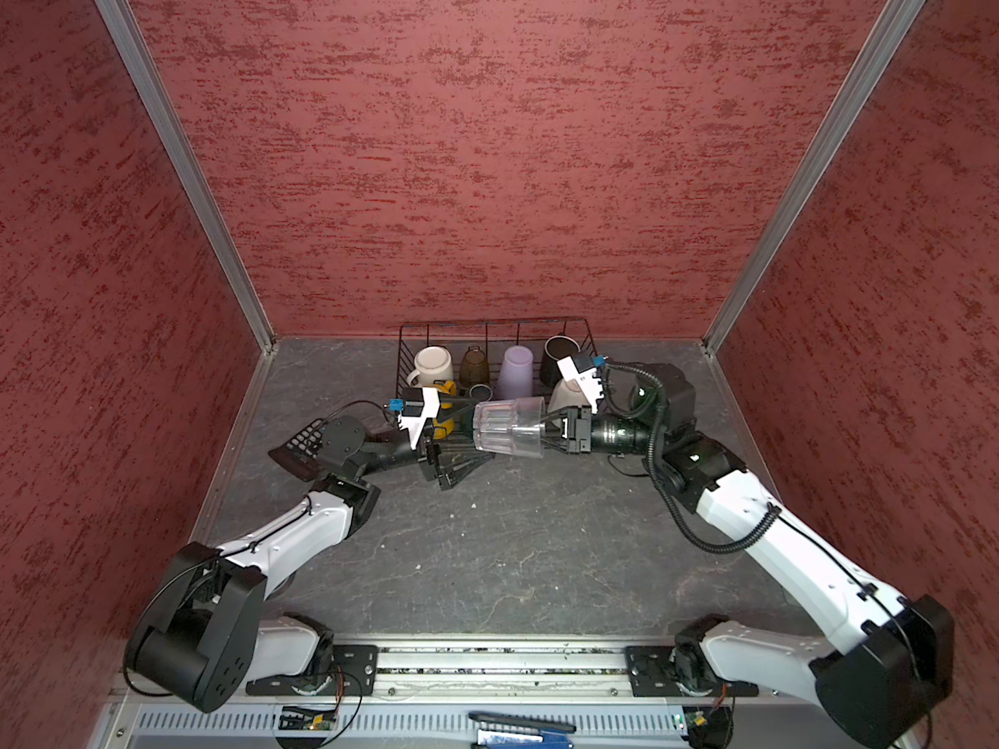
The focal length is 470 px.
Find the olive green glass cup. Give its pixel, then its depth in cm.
(474, 366), 105.4 cm
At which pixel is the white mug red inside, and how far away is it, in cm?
(432, 364), 104.6 cm
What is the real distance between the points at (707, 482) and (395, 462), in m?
0.401
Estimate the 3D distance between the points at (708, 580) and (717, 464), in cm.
42.7
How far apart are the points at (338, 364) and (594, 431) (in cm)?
76.5
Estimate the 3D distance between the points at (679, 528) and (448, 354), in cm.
65.0
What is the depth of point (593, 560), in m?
0.878
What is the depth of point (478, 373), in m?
1.075
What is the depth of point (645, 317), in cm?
122.6
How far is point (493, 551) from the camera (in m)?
0.882
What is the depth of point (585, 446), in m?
0.604
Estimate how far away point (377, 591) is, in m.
0.837
